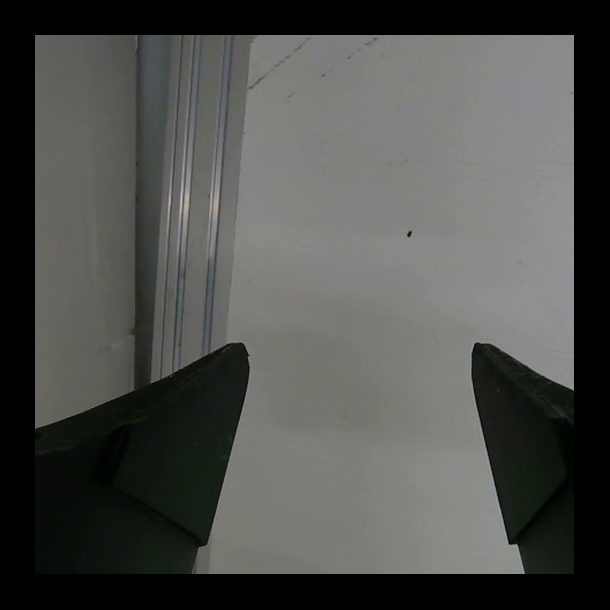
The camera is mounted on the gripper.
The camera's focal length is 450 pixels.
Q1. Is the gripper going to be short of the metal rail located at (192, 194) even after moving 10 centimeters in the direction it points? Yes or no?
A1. Yes.

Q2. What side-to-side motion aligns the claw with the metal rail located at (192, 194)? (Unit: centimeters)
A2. left: 14.1

